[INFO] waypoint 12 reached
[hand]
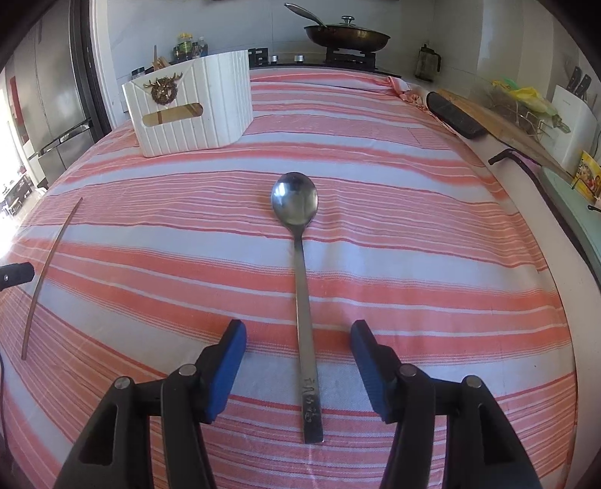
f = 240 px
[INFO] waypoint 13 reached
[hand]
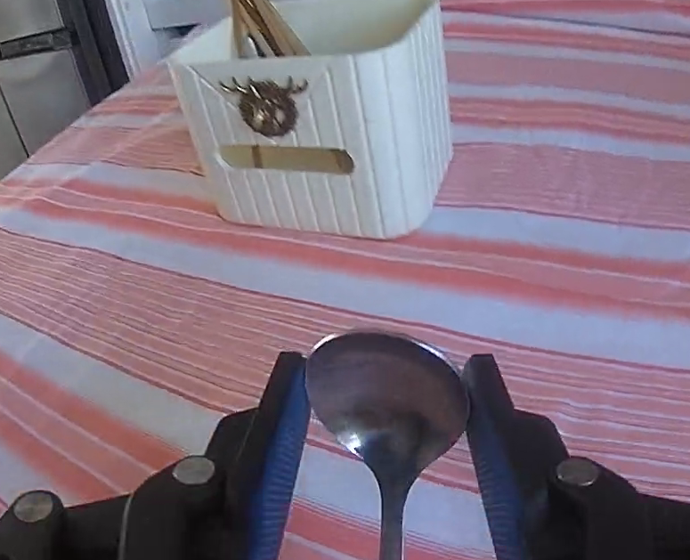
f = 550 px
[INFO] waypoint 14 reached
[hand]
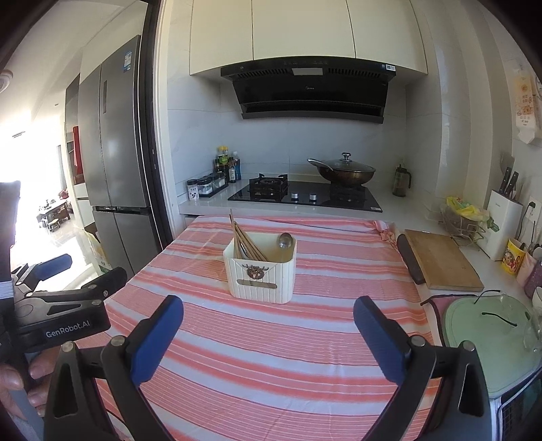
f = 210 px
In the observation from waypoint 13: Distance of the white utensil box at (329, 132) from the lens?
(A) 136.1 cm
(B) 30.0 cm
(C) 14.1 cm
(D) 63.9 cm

(B)

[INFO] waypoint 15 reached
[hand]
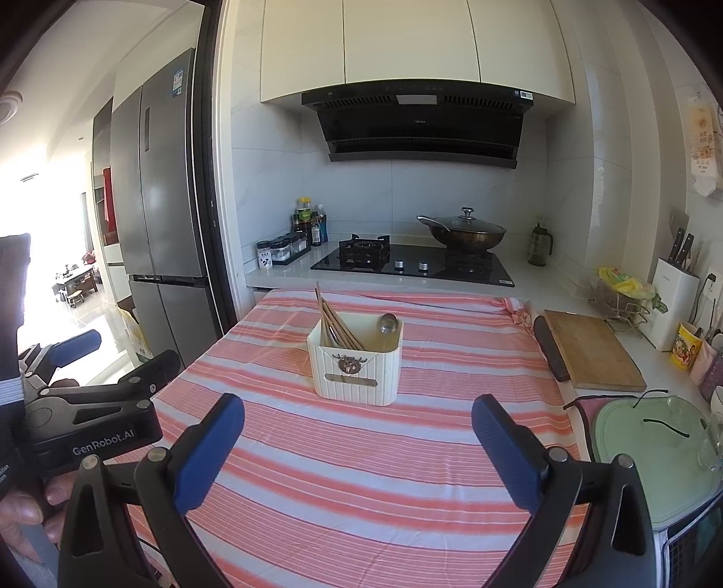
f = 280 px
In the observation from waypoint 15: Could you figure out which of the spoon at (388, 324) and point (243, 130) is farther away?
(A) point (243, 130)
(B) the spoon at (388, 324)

(A)

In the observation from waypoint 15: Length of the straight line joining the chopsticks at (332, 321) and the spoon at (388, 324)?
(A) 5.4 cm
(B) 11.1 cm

(B)

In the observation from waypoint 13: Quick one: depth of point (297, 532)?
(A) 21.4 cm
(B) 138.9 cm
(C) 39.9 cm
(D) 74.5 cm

(A)

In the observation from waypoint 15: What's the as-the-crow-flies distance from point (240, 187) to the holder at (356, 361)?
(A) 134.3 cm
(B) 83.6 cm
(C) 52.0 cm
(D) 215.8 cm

(B)

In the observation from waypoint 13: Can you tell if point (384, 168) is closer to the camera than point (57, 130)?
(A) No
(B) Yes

(B)

